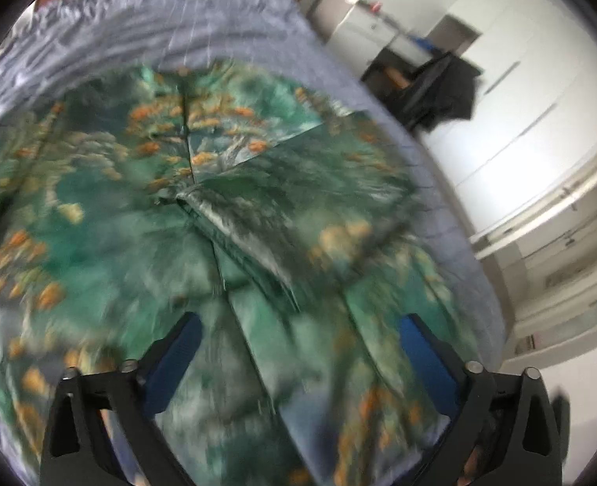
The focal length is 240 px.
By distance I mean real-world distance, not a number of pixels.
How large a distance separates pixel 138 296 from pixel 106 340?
4.9cm

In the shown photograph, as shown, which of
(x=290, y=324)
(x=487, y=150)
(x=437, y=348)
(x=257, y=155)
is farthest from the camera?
(x=487, y=150)

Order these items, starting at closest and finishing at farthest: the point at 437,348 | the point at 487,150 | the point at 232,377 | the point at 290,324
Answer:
the point at 437,348 → the point at 232,377 → the point at 290,324 → the point at 487,150

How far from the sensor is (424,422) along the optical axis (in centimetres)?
19.5

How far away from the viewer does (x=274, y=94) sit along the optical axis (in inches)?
13.69

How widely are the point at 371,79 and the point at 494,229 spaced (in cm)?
167.4

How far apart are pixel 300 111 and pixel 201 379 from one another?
37.9cm

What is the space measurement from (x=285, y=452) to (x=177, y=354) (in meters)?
0.150

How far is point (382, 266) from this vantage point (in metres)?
0.288

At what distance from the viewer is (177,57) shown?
0.358m

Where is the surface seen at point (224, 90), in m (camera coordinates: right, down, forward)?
(-0.121, -0.249, 0.324)

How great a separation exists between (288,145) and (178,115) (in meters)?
0.161

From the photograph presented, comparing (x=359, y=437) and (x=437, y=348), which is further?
(x=359, y=437)

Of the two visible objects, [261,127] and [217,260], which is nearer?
[217,260]

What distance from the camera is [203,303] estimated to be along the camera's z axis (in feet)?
0.611

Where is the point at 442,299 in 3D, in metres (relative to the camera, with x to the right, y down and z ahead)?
(0.206, 0.080, 0.295)

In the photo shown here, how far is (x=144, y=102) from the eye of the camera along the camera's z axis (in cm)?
24.6

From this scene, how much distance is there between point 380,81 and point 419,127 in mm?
575

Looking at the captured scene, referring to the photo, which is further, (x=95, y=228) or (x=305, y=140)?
(x=305, y=140)

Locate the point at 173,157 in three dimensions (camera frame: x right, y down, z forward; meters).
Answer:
(-0.145, -0.100, 0.240)

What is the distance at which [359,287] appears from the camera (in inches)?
10.02

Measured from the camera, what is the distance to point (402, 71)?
145.4cm

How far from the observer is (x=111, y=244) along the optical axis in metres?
0.170
